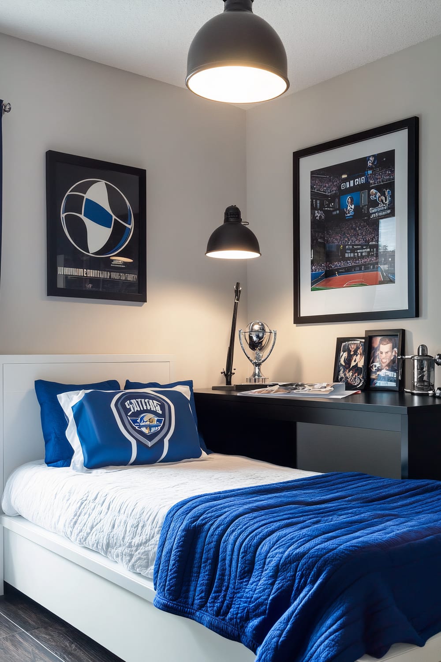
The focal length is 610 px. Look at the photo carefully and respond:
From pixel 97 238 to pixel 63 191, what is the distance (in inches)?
11.2

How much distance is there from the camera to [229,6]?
1.80 metres

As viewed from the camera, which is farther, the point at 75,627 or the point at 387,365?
the point at 387,365

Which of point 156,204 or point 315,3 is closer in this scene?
point 315,3

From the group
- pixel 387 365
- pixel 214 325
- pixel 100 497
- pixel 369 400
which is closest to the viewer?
pixel 100 497

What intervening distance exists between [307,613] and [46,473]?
1.50m

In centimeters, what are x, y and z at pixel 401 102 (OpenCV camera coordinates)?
(90, -113, 302)

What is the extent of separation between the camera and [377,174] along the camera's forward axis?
3111mm

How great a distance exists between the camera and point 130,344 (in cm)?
328

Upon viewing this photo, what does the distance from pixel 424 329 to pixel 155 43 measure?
1902 millimetres

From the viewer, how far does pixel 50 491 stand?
7.63ft

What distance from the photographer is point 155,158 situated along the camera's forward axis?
3426 millimetres

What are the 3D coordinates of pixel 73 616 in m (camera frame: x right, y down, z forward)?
(-0.51, 1.00, 2.13)

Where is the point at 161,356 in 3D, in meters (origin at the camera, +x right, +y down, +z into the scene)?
(-0.31, 0.14, 3.26)

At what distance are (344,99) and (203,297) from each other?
4.42 feet

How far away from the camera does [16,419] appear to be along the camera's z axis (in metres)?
2.72

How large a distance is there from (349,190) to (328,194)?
0.44 ft

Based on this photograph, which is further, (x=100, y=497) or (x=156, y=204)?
(x=156, y=204)

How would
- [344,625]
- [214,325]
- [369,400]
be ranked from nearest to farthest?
[344,625], [369,400], [214,325]

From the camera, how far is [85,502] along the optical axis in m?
2.11

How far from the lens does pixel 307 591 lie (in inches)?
49.5

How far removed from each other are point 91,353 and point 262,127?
177 centimetres

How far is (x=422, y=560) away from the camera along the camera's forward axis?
1.37 metres
